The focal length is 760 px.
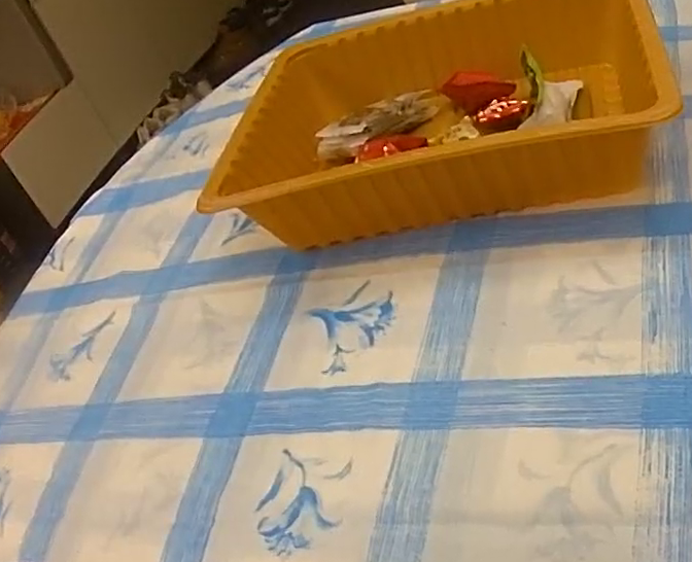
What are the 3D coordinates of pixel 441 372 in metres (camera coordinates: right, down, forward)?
(0.046, 0.044, 0.373)

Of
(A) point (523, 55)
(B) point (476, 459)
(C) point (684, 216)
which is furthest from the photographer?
(A) point (523, 55)

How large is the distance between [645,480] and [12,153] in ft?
7.55

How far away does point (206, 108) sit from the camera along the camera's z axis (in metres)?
0.75

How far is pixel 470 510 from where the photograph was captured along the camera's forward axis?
1.014ft

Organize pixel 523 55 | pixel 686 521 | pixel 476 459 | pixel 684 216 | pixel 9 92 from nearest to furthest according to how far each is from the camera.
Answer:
pixel 686 521, pixel 476 459, pixel 684 216, pixel 523 55, pixel 9 92

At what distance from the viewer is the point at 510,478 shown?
12.32 inches

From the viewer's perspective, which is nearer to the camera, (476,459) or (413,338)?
(476,459)

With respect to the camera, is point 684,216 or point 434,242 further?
point 434,242

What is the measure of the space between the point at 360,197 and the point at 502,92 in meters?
0.14

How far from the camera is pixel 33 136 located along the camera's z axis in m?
2.28

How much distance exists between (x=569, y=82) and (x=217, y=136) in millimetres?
316

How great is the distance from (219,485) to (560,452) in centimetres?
17.2

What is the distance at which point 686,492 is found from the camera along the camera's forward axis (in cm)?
27.3

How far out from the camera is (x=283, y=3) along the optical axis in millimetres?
3181

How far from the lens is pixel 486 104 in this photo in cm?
51.1

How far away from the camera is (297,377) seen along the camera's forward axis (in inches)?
16.22

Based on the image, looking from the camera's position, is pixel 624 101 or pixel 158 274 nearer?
pixel 624 101

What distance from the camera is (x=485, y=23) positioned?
21.28 inches

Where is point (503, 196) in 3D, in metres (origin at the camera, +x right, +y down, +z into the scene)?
(0.087, -0.049, 0.430)

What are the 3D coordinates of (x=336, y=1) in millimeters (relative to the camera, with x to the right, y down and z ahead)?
(-79, -1202, 3168)

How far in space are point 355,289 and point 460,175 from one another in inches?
3.49

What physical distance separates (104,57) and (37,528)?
2.41 metres
